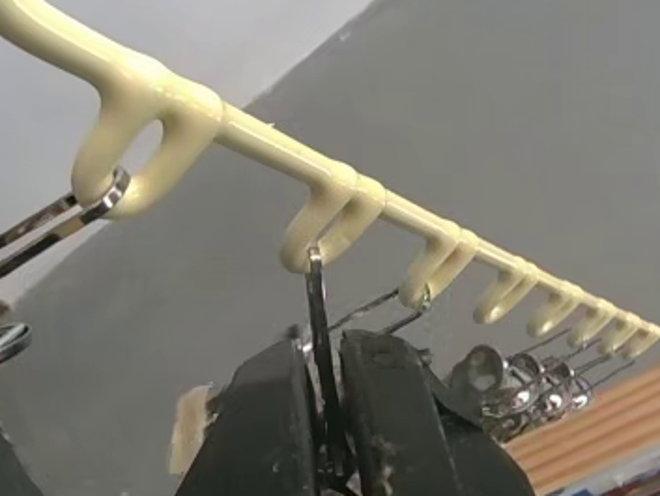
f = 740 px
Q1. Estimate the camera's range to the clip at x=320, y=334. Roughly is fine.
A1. About 109 millimetres

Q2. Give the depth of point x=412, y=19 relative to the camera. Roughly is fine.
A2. About 923 millimetres

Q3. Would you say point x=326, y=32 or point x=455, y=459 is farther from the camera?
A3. Point x=326, y=32

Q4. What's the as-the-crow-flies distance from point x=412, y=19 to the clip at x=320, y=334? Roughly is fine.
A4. About 867 millimetres

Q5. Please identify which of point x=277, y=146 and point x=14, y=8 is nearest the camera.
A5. Point x=14, y=8

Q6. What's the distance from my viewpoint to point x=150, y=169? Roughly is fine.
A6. About 119 millimetres

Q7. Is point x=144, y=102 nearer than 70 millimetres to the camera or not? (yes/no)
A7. No

